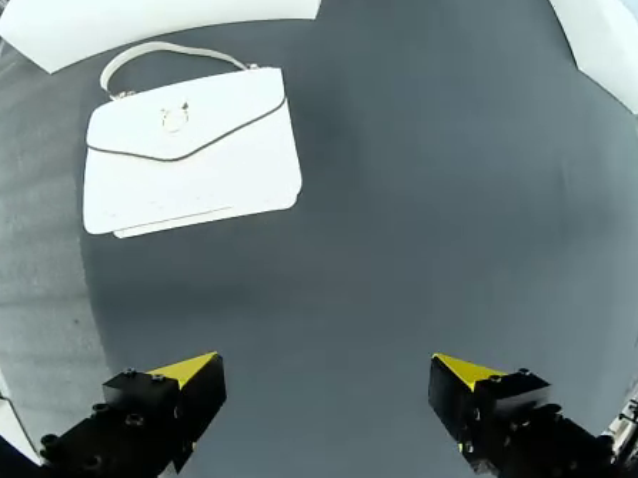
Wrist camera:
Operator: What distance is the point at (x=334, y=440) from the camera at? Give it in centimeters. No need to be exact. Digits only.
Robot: 31
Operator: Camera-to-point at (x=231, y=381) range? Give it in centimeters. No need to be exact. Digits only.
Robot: 30
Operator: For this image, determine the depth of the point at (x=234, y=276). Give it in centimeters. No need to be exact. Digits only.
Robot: 30
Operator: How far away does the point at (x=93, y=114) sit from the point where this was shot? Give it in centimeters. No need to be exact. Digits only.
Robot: 22
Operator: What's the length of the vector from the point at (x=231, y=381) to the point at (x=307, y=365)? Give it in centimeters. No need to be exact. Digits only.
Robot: 9
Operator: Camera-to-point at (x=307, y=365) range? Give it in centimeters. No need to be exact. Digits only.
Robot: 31
